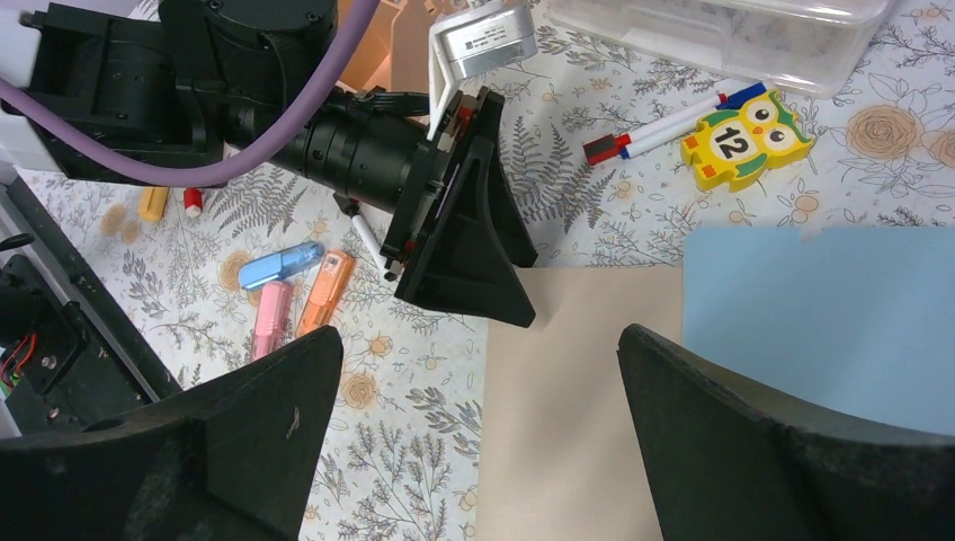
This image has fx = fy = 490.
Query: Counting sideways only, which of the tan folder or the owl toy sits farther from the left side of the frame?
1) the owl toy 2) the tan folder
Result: 1
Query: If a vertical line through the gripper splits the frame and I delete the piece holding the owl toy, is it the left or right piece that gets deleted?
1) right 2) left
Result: 1
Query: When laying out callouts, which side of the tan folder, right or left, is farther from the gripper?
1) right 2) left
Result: 1
